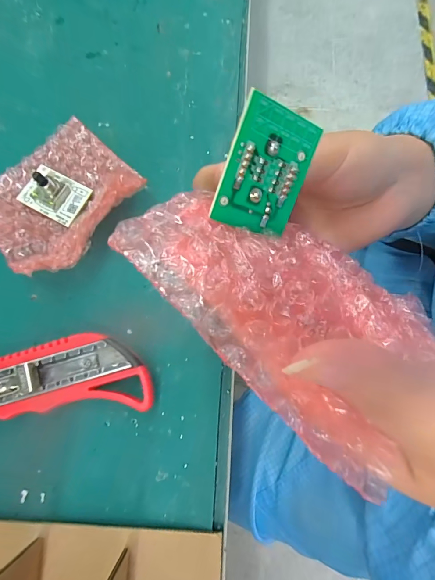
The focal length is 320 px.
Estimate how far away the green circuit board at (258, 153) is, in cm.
11.1
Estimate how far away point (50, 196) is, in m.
0.198
